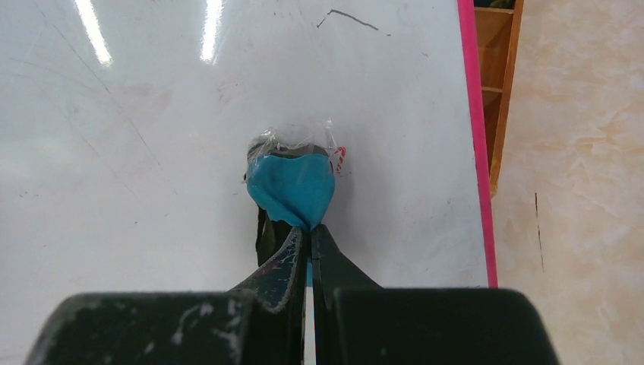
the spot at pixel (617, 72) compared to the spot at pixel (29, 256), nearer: The spot at pixel (29, 256)
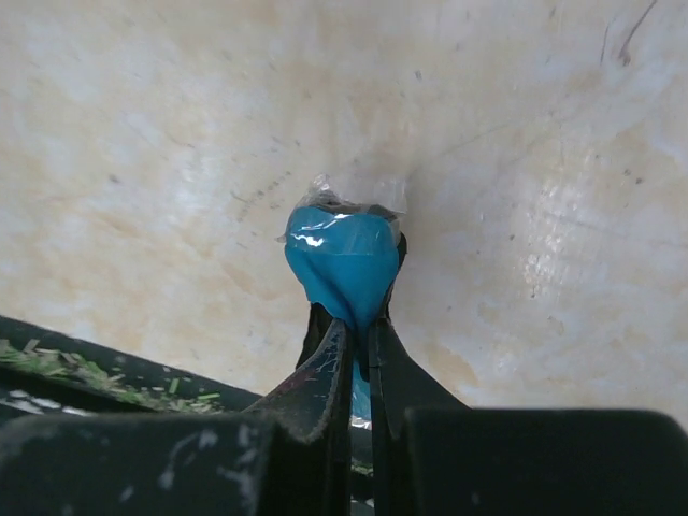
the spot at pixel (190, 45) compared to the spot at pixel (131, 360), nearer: The spot at pixel (190, 45)
